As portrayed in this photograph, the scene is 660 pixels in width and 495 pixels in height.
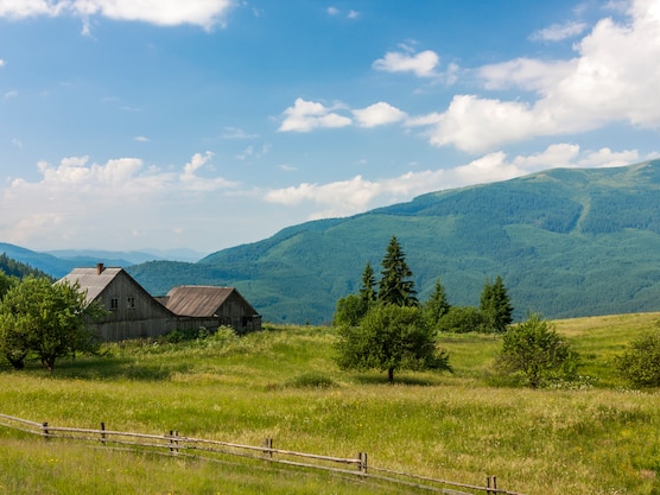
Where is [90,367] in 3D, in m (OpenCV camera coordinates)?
(-19.65, 9.86, 41.41)

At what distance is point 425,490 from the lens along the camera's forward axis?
16.2m

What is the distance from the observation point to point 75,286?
41236 mm

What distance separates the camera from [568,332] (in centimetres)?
6896

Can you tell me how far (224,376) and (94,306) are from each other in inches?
564

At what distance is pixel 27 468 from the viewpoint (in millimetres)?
14654

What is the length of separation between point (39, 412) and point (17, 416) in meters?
0.99

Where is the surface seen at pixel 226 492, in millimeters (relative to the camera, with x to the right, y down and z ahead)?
(-2902, 6829, 14121)

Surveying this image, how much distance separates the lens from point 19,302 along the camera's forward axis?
38.0 metres

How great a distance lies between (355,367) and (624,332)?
4149cm

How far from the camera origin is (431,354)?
38.6 metres

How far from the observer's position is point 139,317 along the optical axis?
58.8 meters

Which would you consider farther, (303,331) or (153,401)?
(303,331)

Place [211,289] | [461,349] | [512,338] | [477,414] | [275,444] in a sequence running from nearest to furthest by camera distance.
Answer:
[275,444], [477,414], [512,338], [461,349], [211,289]

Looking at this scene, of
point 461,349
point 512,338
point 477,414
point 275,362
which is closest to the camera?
point 477,414

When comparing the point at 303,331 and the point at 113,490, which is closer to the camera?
the point at 113,490

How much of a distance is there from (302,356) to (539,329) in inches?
983

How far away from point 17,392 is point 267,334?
4074cm

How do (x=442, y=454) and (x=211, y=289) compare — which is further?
(x=211, y=289)

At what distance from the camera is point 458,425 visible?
79.6 ft

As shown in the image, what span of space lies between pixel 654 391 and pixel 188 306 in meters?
55.4

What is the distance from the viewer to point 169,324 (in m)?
62.7

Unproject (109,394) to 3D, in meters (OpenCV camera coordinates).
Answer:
(-12.44, 8.32, 28.48)
